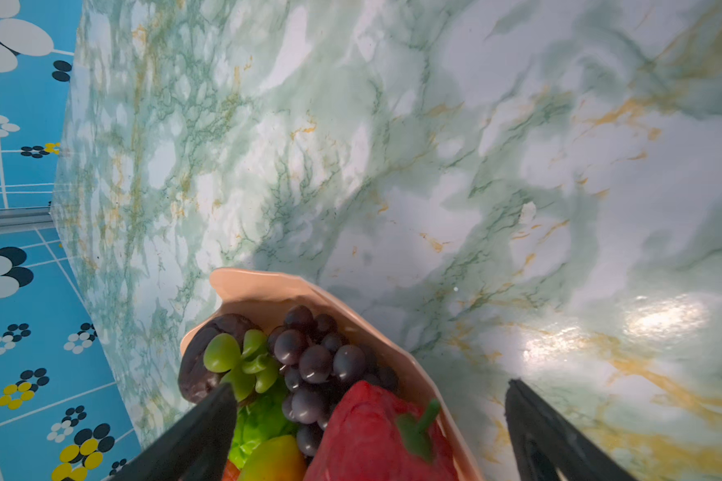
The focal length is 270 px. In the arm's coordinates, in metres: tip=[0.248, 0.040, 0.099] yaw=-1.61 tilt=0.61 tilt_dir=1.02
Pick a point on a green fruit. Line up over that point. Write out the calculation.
Green fruit: at (222, 351)
Going straight down, the gripper lands at: (442, 302)
Error right in the image ≈ -0.106 m
Error up in the image ≈ -0.023 m
Image right, in the arm's axes = (cos(yaw), sin(yaw)) = (cos(-1.61), sin(-1.61)) = (-0.039, -0.999)
Image up, in the arm's axes = (-sin(yaw), cos(yaw)) = (0.999, -0.039)
Move = error right · image right + error up · image up = -0.106 · (-0.039, -0.999) + (-0.023) · (0.999, -0.039) = (-0.019, 0.107) m
Target = tip + move = (0.248, 0.040) + (-0.019, 0.107) = (0.229, 0.147) m
Length of the move = √((-0.019)² + 0.107²) = 0.109 m
Lined up before the move (within 0.02 m)? 0.109 ≥ 0.02, so no
